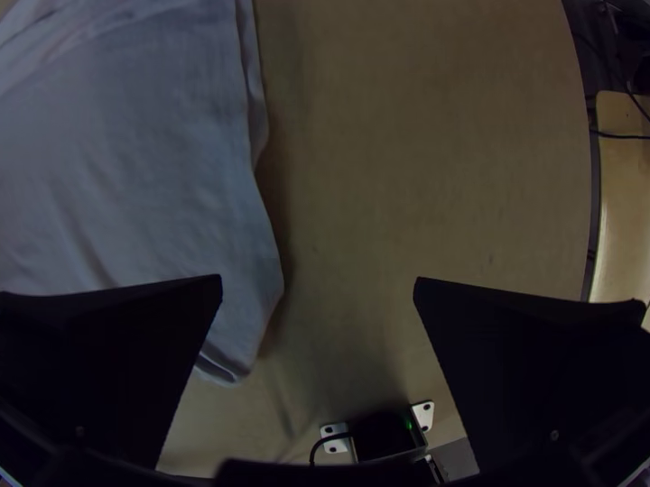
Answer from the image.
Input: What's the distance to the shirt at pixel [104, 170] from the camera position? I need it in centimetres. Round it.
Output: That's 18 centimetres.
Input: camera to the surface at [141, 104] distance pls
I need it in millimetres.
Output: It's roughly 169 millimetres from the lens.
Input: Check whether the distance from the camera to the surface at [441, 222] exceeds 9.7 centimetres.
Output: yes
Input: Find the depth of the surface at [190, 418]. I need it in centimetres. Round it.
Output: Maybe 26 centimetres.
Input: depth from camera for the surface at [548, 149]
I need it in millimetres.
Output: Close to 213 millimetres.
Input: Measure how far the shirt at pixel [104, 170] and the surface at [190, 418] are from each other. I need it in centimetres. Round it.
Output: About 24 centimetres, straight-line.
